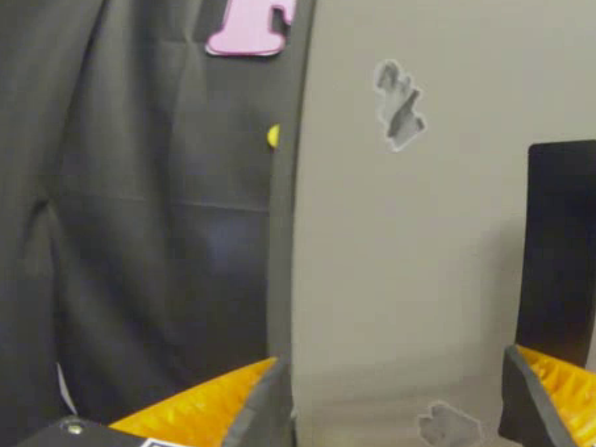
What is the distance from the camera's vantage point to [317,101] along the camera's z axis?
0.319 meters

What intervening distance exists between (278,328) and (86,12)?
3.444ft

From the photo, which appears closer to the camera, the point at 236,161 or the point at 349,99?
the point at 349,99

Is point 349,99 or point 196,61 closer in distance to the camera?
point 349,99

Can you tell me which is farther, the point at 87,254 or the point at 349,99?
the point at 87,254

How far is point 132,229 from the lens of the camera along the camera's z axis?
91.7 centimetres

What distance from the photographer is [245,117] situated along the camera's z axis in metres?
0.923

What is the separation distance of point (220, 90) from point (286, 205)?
27.54 inches

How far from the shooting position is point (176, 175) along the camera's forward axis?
0.923 m

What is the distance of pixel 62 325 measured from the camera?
2.920ft

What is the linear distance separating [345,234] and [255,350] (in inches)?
28.16

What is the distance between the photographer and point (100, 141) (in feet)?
3.005

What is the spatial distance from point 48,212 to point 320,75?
2.752 feet

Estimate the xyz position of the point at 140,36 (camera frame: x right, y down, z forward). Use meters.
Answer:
(-0.435, -0.510, 0.934)

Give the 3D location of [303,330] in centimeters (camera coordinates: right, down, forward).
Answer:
(0.1, 10.0, 33.7)

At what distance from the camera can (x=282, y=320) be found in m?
0.345

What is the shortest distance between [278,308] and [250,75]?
29.51 inches

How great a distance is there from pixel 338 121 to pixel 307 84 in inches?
2.06

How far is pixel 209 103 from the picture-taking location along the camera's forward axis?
927 mm

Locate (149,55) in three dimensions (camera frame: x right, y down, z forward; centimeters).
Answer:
(-39.3, -44.4, 93.2)

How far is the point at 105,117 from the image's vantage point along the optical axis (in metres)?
0.920
